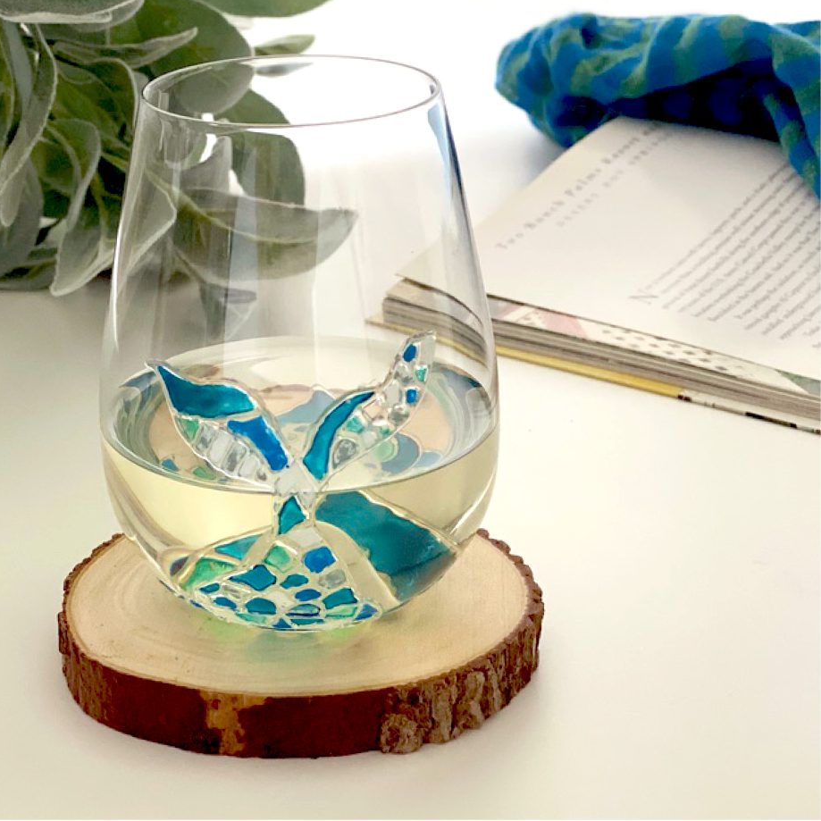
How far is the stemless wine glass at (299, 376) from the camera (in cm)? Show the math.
Endpoints: (299, 58), (299, 630)
Real size: about 18.2 cm
Apparent size = 630 - 58 = 572 px
Focal length: about 1580 px
Distance from the camera = focal length * real size / apparent size = 1580 * 18.2 / 572 = 50.3 cm
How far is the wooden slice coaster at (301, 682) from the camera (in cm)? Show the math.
Endpoints: (58, 649), (538, 643)
Real size: about 15.9 cm
Apparent size = sqrt((538 - 58)^2 + (649 - 643)^2) = 480 px
Distance from the camera = focal length * real size / apparent size = 1580 * 15.9 / 480 = 52.3 cm
